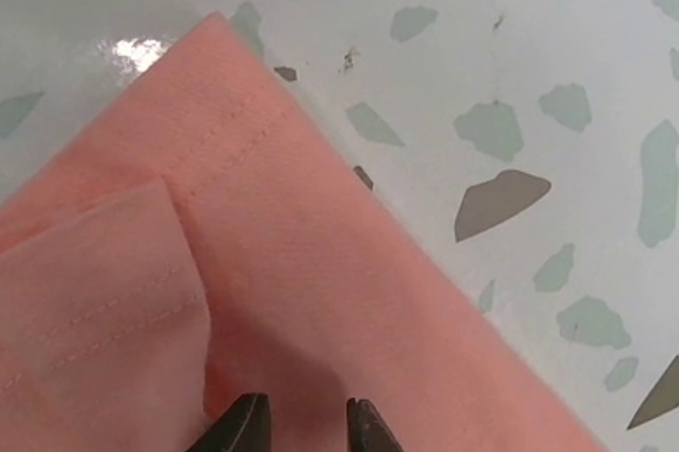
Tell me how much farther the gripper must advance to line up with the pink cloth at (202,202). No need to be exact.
3 centimeters
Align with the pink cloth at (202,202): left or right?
left
